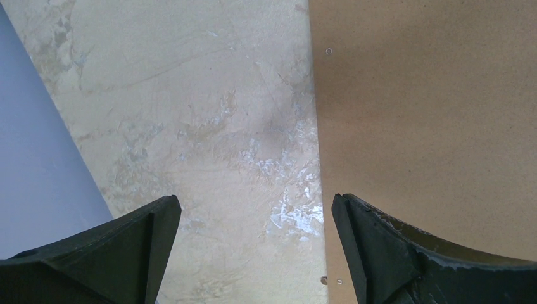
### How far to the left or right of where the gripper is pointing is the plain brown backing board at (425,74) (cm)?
Around 10.9 centimeters to the right.

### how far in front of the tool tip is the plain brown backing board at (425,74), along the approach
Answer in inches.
About 3.0 inches, forward only.

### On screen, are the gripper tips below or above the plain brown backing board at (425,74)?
In the picture, the gripper tips are below the plain brown backing board at (425,74).

